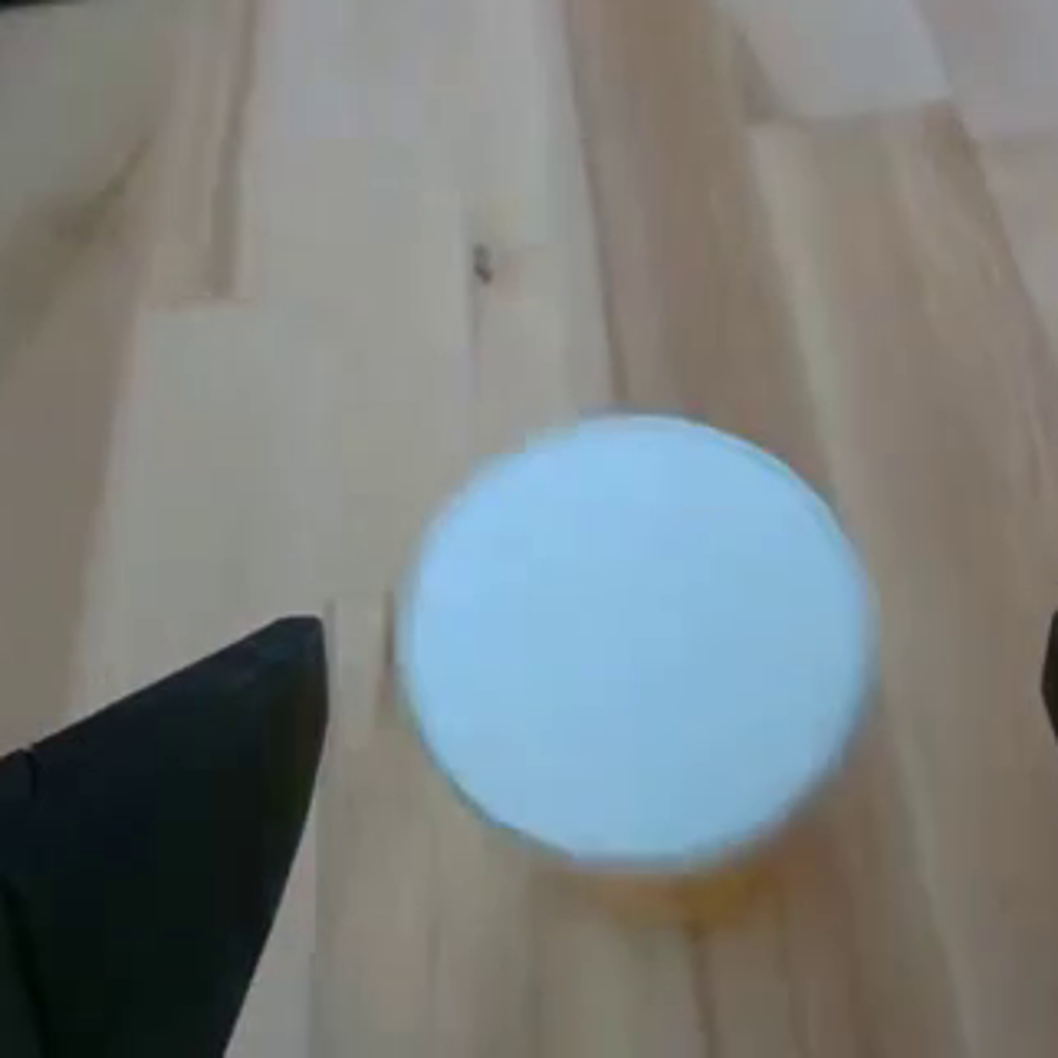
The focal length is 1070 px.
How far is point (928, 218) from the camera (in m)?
0.21
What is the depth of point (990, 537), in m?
0.17
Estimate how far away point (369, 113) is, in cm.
24.2
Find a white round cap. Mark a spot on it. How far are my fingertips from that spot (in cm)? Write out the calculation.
Where the fingertips would meet: pixel (687, 663), depth ≈ 11.0 cm
White round cap: pixel (639, 619), depth ≈ 10.0 cm
Forward = object depth − fingertip depth = 10.0 − 11.0 = -1.0 cm
Right of the fingertips ≈ -0.5 cm
Down from the fingertips ≈ -0.6 cm
Distance = √(forward² + right² + down²) = √((-1.0)² + (-0.5)² + (-0.6)²) = 1.3 cm
